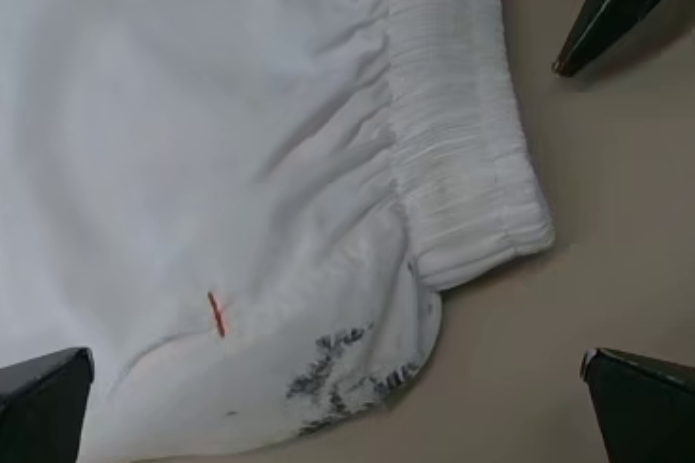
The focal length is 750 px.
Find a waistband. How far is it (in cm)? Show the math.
Position in the image: (465, 203)
Edge pixels: (390, 90), (509, 73)
Apparent size = √((509 − 390)² + (90 − 73)²) = 120 px
Actual size ≈ 2.6 cm
Distance = focal length × actual size / apparent size = 750 × 2.6 / 120 = 16.2 cm
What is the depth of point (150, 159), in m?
0.190
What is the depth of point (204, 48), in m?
0.193
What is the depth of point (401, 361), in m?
0.149
